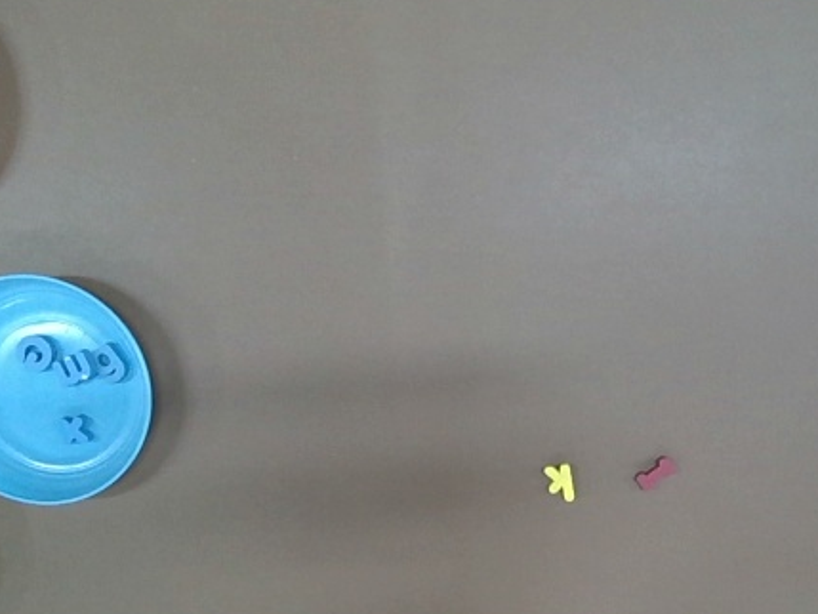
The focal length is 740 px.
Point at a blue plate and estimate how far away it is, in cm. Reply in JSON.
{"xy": [37, 391], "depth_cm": 63.6}
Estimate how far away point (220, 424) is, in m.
0.646
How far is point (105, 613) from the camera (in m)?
0.679
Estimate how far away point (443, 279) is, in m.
0.620
